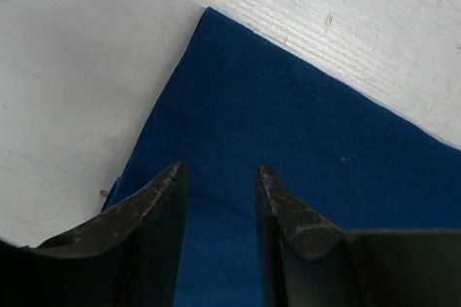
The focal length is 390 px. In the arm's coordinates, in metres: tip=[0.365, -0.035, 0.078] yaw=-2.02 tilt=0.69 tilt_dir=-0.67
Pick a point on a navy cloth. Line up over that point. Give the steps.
Navy cloth: at (242, 105)
Spot straight below the gripper: (204, 136)
Offset right in the picture ≈ 0.021 m
Offset up in the picture ≈ 0.017 m
Picture right, in the arm's axes = (cos(yaw), sin(yaw)) = (cos(-2.02), sin(-2.02)) = (-0.434, -0.901)
Picture up, in the arm's axes = (-sin(yaw), cos(yaw)) = (0.901, -0.434)
Move = offset right · picture right + offset up · picture up = 0.021 · (-0.434, -0.901) + 0.017 · (0.901, -0.434) = (0.006, -0.026) m
Goal = tip + move = (0.365, -0.035) + (0.006, -0.026) = (0.371, -0.061) m
Length of the move = √(0.006² + (-0.026)²) = 0.027 m
Lined up before the move (within 0.02 m)? 0.027 ≥ 0.02, so no
